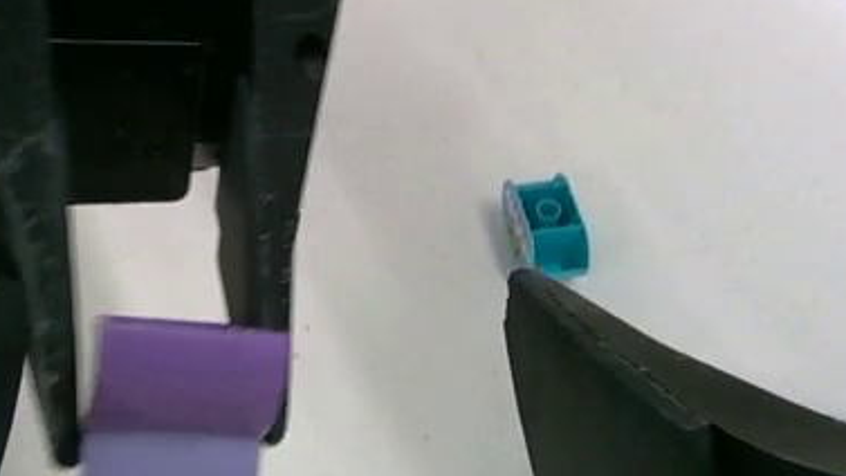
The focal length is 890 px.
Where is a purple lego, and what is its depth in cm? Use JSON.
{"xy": [189, 391], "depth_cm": 15.1}
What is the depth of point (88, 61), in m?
0.206
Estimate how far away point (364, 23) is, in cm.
65.3
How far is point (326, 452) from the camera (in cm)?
45.2
